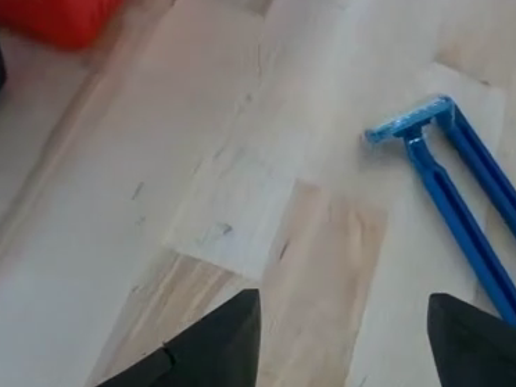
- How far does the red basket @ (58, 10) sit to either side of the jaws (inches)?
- Maybe 4.5 inches left.
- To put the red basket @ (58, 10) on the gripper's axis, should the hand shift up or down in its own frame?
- Shift up.
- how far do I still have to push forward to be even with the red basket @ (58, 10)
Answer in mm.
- 112 millimeters in the pointing direction.
